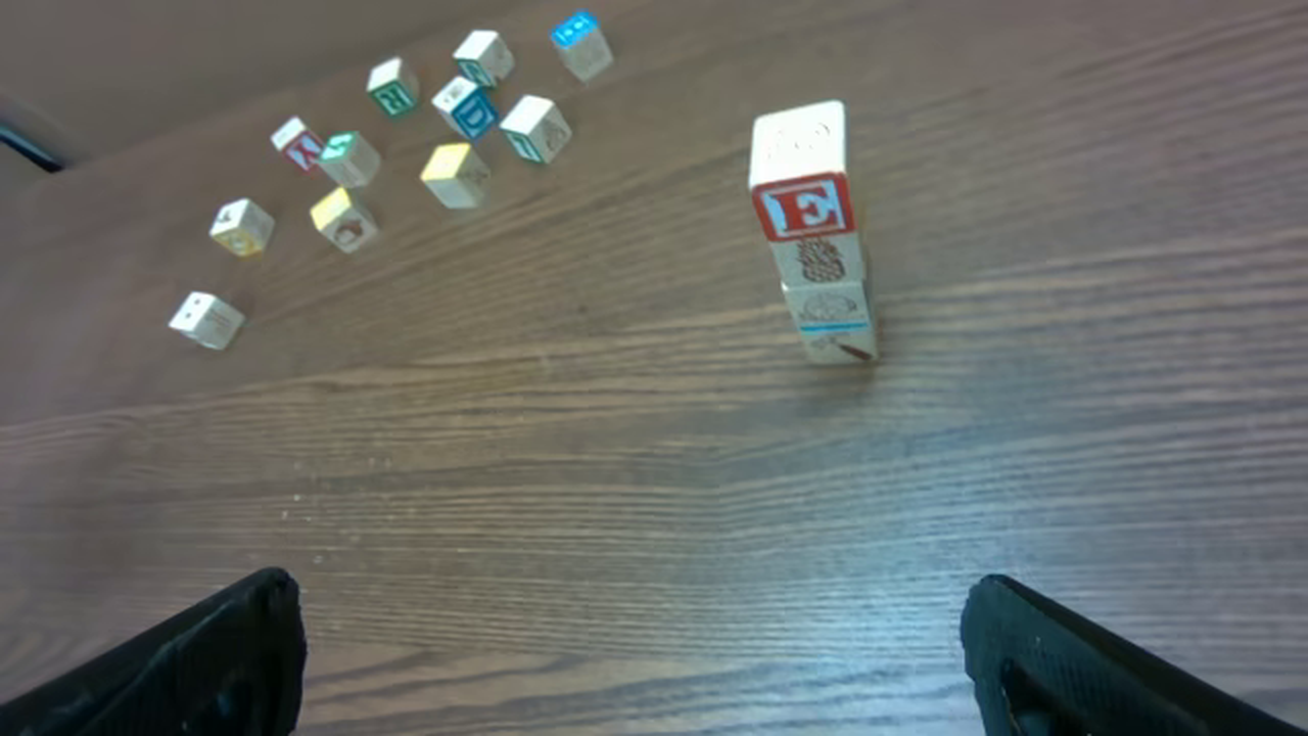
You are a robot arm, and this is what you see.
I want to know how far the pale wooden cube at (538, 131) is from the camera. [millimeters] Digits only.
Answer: 433
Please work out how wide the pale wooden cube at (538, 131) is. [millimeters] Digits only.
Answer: 39
